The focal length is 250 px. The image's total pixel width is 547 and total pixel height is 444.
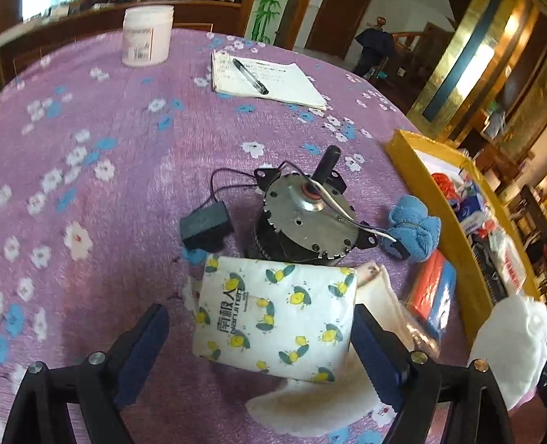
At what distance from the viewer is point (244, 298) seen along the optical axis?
0.344 feet

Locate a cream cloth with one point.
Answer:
[318,404]

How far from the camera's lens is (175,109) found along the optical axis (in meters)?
0.242

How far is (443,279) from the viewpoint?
18.2cm

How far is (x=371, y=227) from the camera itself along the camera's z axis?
0.427 ft

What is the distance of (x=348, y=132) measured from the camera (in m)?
0.324

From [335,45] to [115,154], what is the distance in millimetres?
5250

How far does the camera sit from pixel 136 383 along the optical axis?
6.1 cm

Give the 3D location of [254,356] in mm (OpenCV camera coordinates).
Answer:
(-8, 59, 96)

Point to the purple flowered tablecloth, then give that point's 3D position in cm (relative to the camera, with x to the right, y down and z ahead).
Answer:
(79,169), at (-16.7, -4.9, 16.0)

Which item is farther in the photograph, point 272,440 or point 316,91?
point 316,91

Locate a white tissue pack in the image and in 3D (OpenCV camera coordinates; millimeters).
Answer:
[274, 320], at (1, 42, 99)

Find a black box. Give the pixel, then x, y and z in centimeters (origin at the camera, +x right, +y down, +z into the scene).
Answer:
(206, 227), at (-4.1, 0.3, 14.6)

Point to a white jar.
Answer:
(146,36)

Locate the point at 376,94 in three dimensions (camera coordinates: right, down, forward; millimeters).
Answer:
(264, -329, 525)

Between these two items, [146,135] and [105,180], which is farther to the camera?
[146,135]

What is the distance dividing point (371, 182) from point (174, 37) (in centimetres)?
49.7

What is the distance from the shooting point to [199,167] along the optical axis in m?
0.195

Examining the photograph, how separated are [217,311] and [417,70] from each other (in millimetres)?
3822

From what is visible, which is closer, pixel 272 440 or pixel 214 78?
pixel 272 440

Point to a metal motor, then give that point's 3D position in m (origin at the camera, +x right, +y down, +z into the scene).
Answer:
[306, 217], at (0.017, -0.002, 0.127)

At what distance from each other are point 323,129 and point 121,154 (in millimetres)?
245

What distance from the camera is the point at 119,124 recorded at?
0.206m
